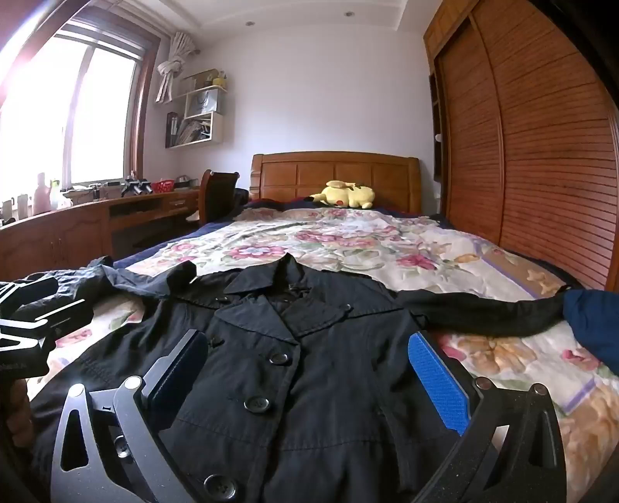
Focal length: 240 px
nearer to lens (the bed at (386, 247) / pixel (207, 445)): pixel (207, 445)
depth to pixel (385, 72): 153 cm
depth to pixel (455, 379): 6 cm
range pixel (402, 75) to the bed at (386, 247): 188 cm
front-most of pixel (402, 75), pixel (114, 213): pixel (114, 213)
range to pixel (282, 109): 178 cm
